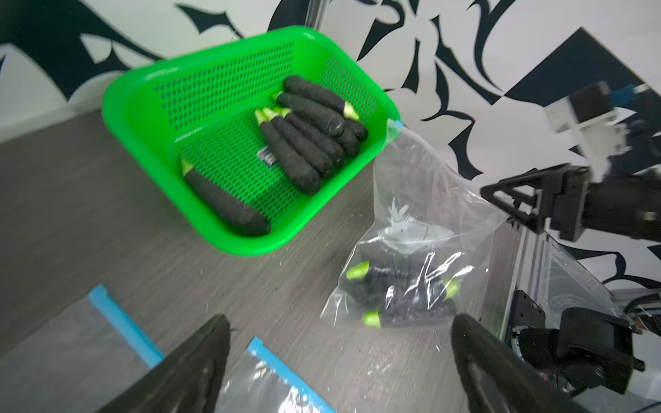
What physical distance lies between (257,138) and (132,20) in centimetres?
22.1

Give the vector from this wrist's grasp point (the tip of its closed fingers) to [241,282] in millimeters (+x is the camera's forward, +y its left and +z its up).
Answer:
(210, 126, -53)

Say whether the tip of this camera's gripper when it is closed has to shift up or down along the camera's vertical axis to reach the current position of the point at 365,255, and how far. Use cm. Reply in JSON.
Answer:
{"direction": "down", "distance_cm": 2.6}

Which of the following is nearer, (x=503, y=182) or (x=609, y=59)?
(x=503, y=182)

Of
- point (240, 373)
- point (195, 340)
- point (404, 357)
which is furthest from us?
point (404, 357)

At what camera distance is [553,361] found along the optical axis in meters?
0.352

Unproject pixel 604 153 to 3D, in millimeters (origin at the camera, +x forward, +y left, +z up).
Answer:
(227, -265, 42)

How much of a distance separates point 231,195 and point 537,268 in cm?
65.8

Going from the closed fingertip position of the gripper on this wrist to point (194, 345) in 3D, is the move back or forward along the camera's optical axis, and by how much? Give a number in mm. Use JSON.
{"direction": "back", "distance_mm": 20}

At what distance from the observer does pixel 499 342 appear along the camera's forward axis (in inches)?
3.01

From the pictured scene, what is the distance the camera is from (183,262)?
29.2 cm

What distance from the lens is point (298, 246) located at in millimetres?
353

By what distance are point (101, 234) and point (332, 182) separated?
0.930 feet

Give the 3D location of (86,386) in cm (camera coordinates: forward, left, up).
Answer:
(22.1, 23.9, -16.8)

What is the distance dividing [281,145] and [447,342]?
40.2 cm

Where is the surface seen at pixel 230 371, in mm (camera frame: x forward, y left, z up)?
(264, 121, -185)

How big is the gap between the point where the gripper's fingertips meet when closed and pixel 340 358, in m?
0.263

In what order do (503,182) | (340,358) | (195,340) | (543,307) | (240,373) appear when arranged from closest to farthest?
(195,340)
(240,373)
(503,182)
(340,358)
(543,307)

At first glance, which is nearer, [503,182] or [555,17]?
[503,182]

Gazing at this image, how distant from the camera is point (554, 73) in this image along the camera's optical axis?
1.383 feet

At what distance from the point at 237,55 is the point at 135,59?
0.560 ft

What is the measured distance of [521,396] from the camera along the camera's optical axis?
0.062 m

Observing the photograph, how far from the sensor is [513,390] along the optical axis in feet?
0.212

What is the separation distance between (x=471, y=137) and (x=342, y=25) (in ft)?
1.372

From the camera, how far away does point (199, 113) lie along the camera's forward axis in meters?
0.353

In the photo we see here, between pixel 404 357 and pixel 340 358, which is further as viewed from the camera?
pixel 404 357

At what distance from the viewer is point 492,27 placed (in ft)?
1.426
